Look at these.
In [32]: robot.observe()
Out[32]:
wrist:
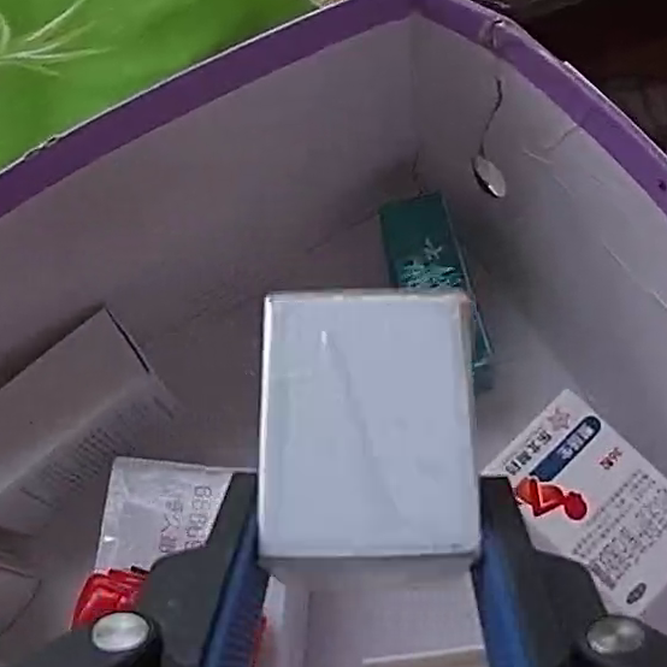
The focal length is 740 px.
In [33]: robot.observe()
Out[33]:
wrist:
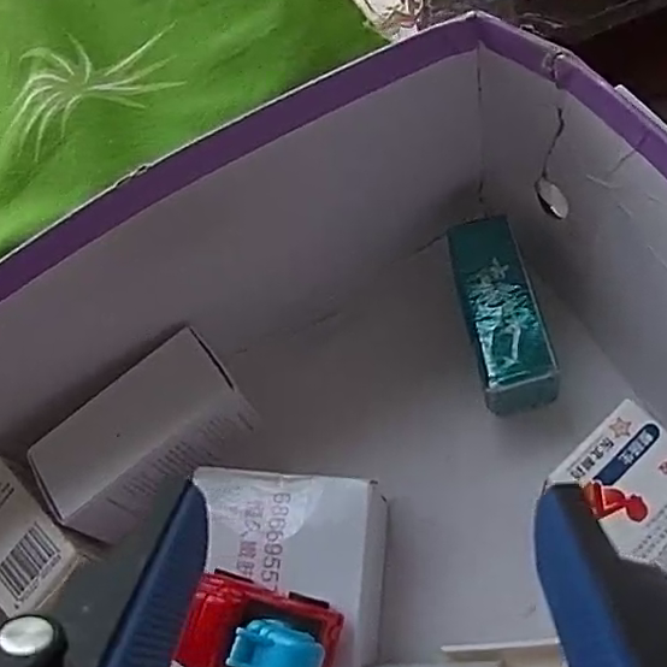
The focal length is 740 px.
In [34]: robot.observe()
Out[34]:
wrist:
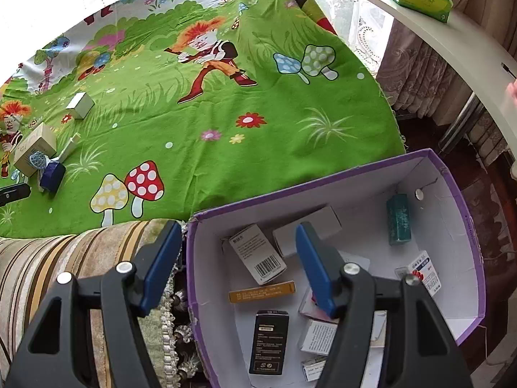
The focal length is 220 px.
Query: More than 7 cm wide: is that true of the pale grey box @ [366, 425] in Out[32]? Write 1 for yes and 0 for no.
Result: 0
